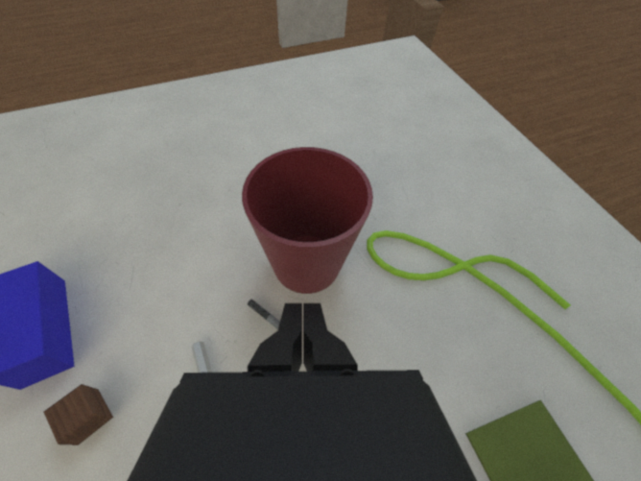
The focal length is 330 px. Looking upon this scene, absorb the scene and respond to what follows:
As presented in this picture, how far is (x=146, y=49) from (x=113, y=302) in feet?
8.052

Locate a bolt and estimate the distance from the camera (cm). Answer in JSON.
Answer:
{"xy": [264, 313], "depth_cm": 24.3}

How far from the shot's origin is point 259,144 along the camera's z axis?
1.155 feet

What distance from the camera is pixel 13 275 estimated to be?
22.3cm

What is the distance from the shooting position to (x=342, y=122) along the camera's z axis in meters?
0.377

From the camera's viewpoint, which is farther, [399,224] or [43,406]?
[399,224]

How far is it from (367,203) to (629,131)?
2.376m

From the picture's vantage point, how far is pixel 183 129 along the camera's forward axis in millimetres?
361

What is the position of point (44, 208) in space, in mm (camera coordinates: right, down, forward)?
(-252, -29, 295)

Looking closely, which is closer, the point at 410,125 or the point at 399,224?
the point at 399,224

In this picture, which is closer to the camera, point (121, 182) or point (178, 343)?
point (178, 343)

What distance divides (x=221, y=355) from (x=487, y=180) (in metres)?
0.296

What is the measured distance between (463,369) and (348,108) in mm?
300

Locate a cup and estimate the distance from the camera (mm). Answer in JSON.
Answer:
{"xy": [307, 212], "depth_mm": 264}

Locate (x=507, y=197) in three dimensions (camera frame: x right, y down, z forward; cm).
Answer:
(18.1, -4.2, 32.4)

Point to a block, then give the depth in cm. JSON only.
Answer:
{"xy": [78, 415], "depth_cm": 18.8}

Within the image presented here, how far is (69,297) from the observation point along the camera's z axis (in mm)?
250

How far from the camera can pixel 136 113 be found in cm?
37.2

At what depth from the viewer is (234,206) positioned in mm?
305

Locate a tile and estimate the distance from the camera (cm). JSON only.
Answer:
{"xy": [532, 459], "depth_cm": 20.3}

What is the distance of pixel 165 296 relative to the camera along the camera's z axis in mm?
254
